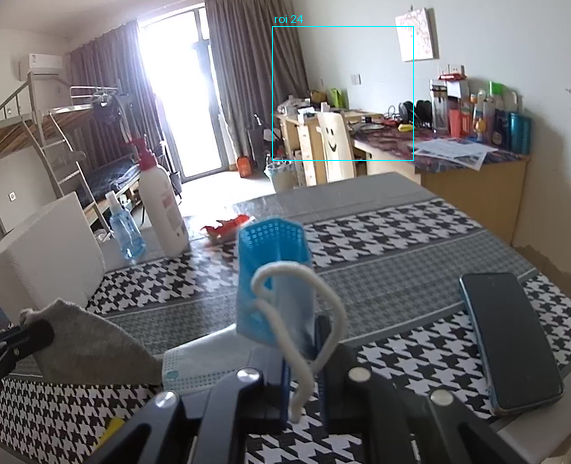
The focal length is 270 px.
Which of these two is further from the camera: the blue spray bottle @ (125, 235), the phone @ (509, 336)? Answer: The blue spray bottle is more distant.
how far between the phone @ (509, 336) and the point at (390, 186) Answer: Around 391 millimeters.
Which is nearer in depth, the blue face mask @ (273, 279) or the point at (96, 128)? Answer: The blue face mask @ (273, 279) is nearer.
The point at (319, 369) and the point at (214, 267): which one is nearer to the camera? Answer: I'd say the point at (319, 369).
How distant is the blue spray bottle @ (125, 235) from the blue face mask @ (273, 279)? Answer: That's roughly 450 millimeters.
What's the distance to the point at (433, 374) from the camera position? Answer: Somewhere near 170 millimeters.
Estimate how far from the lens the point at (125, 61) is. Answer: About 2709 millimeters from the camera.
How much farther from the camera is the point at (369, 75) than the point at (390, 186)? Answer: It's 1204 millimeters deeper.
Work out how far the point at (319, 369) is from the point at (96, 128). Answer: They're about 4367 millimeters apart.
